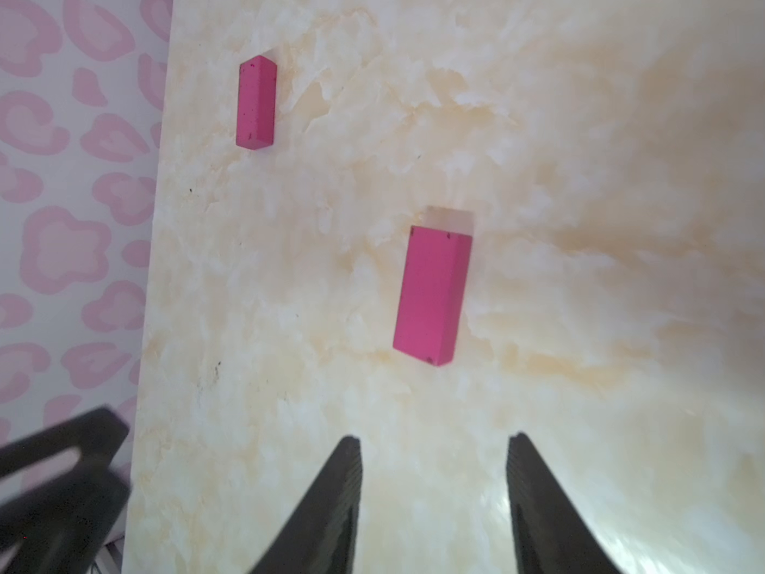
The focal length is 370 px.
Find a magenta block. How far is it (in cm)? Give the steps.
Location: (437, 251)
Edges: (420, 359), (442, 231)
Span in the image = √((442 − 420)² + (359 − 231)²) = 130 px
Physical span ≈ 6.0 cm
Distance = focal length × physical span / span in the image = 370 × 6.0 / 130 = 17.1 cm
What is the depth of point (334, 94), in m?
0.25
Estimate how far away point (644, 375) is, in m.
0.14
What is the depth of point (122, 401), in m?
0.47
